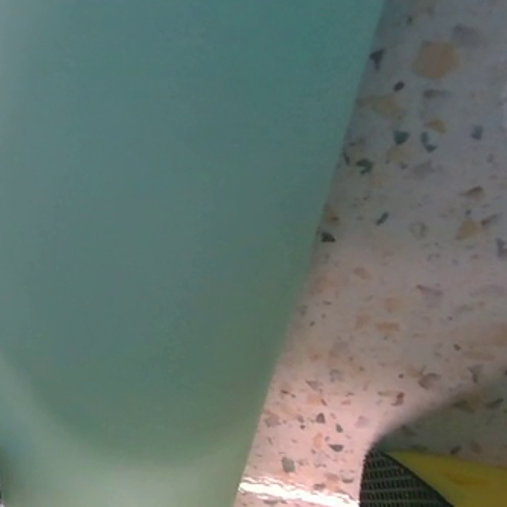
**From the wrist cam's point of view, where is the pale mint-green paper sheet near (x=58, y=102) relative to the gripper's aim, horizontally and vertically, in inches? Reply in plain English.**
Centering the claw on the pale mint-green paper sheet means moving it 0.6 inches left and 2.2 inches up.

